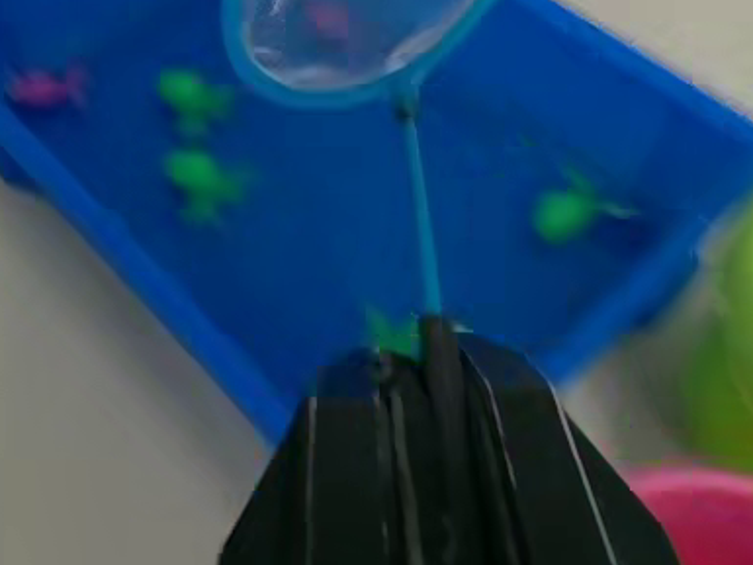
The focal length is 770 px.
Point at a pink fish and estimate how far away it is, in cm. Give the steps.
Location: (34, 88)
Edge pixels: (6, 91), (82, 86)
Apparent size = sqrt((82 - 6)**2 + (91 - 86)**2) = 76 px
Physical size ~ 3.4 cm
Distance from the camera = focal length * physical size / apparent size = 770 * 3.4 / 76 = 34.4 cm
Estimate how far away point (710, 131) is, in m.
0.28
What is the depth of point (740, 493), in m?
0.18
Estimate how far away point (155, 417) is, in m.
0.31
